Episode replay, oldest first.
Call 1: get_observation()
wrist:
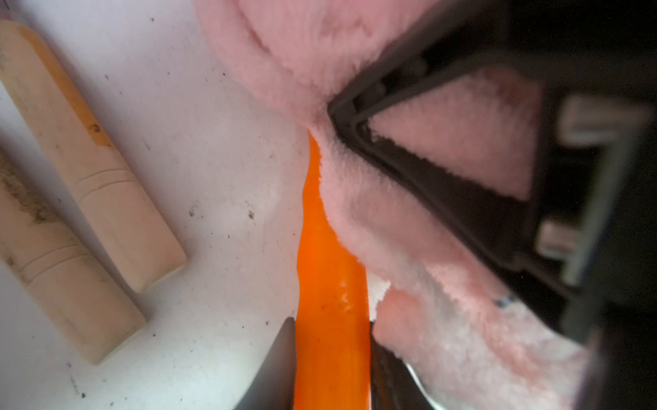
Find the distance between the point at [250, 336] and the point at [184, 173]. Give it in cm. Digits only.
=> 8.7
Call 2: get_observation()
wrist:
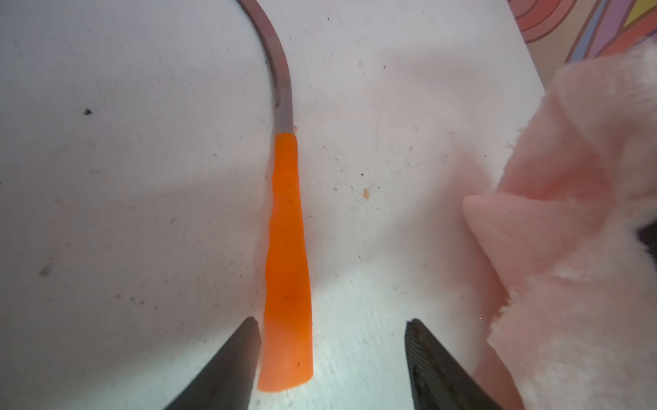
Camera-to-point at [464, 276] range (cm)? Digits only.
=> 20.8
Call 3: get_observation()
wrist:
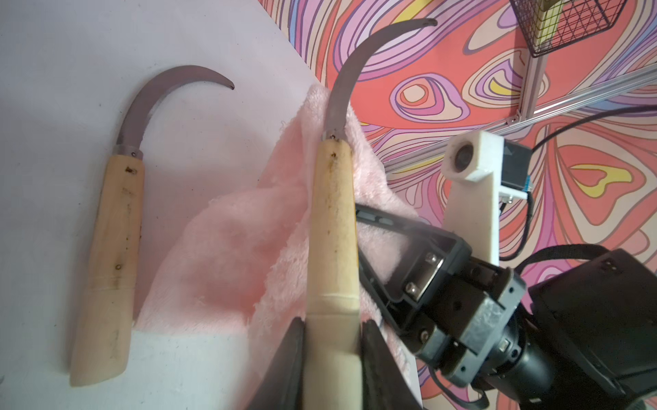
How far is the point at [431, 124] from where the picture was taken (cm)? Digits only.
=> 74.4
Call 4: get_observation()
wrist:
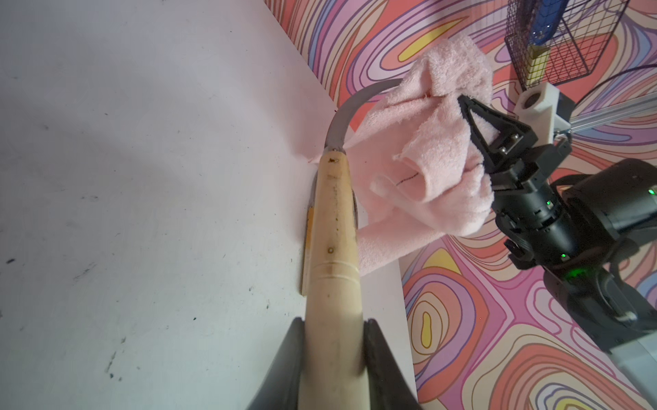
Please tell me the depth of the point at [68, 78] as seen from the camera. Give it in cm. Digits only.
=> 15.3
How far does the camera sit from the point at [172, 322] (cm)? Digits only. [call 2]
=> 12.8
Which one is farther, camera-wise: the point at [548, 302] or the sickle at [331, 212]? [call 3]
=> point at [548, 302]
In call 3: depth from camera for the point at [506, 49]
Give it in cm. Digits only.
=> 54.7
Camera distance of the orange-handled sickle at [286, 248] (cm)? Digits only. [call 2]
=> 14.5
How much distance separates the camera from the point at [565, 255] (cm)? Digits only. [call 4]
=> 25.8
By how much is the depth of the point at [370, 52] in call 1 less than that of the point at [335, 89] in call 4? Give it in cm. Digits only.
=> 54.6
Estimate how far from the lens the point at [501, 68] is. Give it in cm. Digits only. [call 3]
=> 58.6
